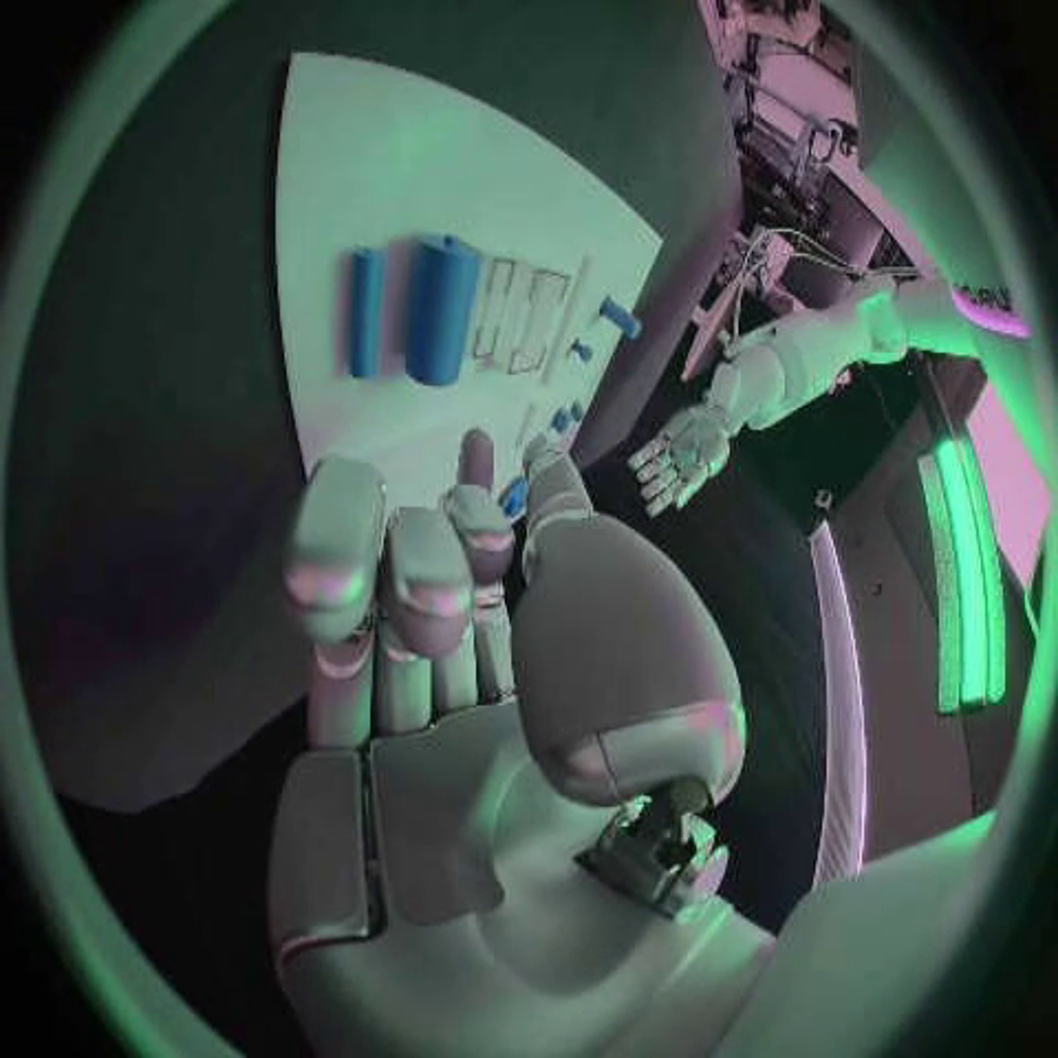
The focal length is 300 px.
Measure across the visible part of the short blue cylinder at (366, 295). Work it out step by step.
Actual size ~ 5.0 cm
Endpoints: (364, 378), (368, 250)
Size in pixels = sqrt((368 - 364)**2 + (378 - 250)**2) = 128 px
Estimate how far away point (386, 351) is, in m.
0.15
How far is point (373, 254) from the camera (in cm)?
9.7
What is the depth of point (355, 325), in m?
0.11
